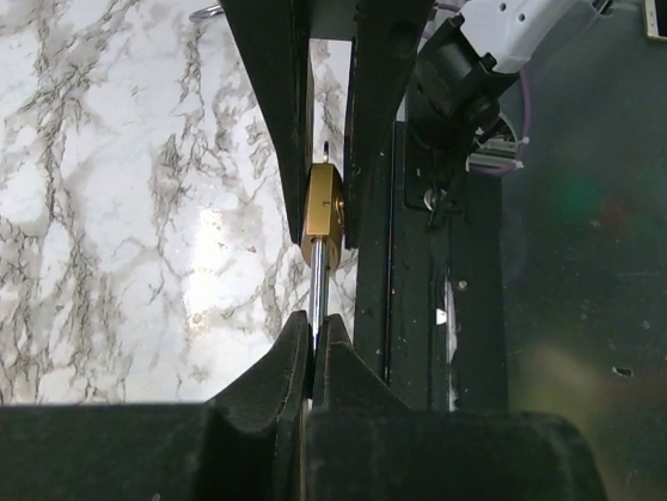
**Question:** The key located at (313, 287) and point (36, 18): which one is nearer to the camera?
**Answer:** the key located at (313, 287)

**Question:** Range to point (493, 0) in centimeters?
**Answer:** 39 cm

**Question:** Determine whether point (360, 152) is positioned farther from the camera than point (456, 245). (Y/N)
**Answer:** N

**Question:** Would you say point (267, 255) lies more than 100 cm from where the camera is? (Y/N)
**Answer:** N

